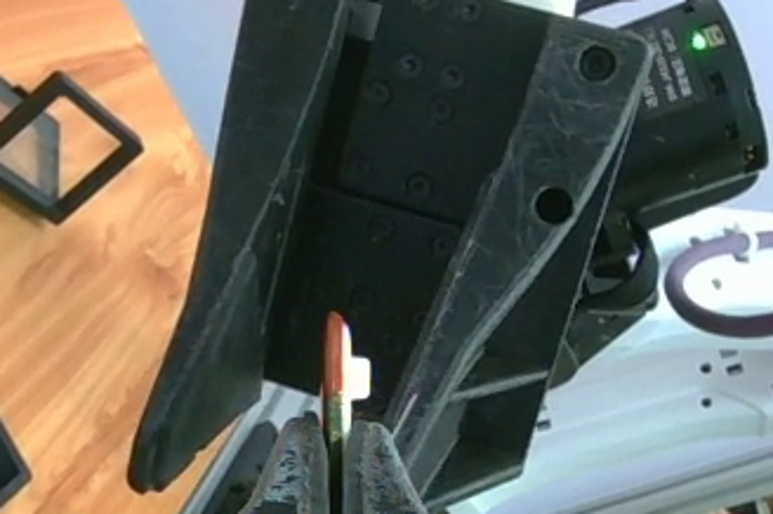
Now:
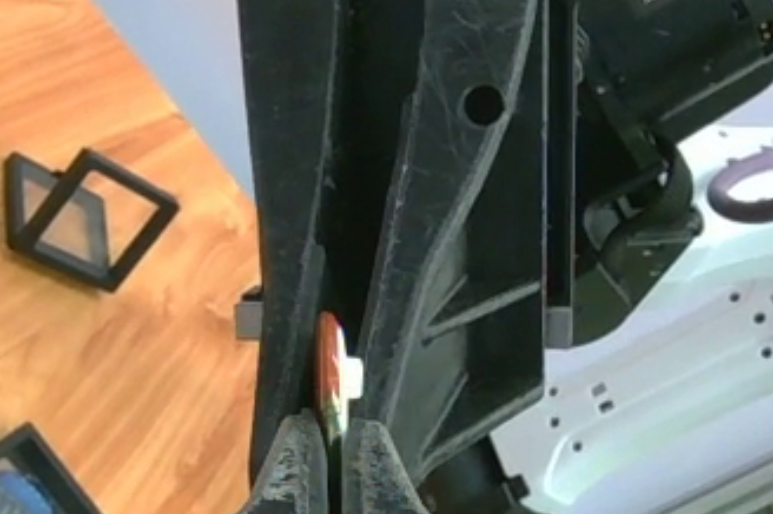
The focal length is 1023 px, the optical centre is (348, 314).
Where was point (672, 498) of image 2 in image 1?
[559, 510]
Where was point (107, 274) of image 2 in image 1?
[54, 205]
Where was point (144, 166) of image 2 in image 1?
[105, 94]
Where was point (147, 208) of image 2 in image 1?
[107, 142]
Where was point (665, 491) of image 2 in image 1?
[554, 502]
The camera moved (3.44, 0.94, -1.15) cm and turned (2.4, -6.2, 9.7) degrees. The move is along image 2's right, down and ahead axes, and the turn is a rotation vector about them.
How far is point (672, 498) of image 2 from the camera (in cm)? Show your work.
Same point in image 1: (559, 510)
Lens distortion: small
With the camera's turn undone = (559, 510) rotated by (-2.4, 6.2, -9.7) degrees = (715, 512)
Disparity in x = 715 - 672 = 43 px
Pixels from centre = 715 - 348 = 367 px
Depth = (focal length * move right - pixels from centre * move ahead) / disparity = (1023 * 3.44 - 367 * (-1.15)) / 43 = (3519.12 - (-422.05)) / 43 = 3941.17 / 43 = 91.7 cm
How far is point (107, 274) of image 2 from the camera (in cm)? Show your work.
Same point in image 1: (54, 205)
Lens distortion: small
With the camera's turn undone = (54, 205) rotated by (-2.4, 6.2, -9.7) degrees = (161, 291)
Disparity in x = 161 - 107 = 54 px
Pixels from centre = 161 - 348 = -187 px
Depth = (focal length * move right - pixels from centre * move ahead) / disparity = (1023 * 3.44 - (-187) * (-1.15)) / 54 = (3519.12 - 215.05) / 54 = 3304.07 / 54 = 61.2 cm
